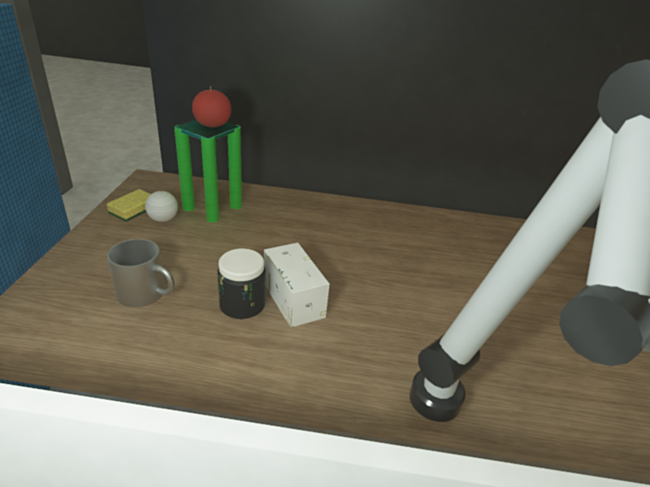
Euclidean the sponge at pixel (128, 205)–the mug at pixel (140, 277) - 313 millimeters
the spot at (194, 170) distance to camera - 1405 millimeters
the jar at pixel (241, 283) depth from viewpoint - 753 millimeters
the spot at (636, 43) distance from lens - 1087 millimeters
